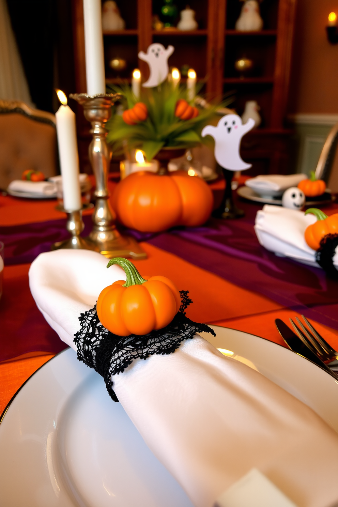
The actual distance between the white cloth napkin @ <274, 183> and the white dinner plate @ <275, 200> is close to 0.038 metres.
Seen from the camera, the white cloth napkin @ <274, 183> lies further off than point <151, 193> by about 0.163 metres.
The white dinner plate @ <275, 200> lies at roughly 1.150 metres from the camera.
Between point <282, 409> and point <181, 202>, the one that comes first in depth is point <282, 409>.
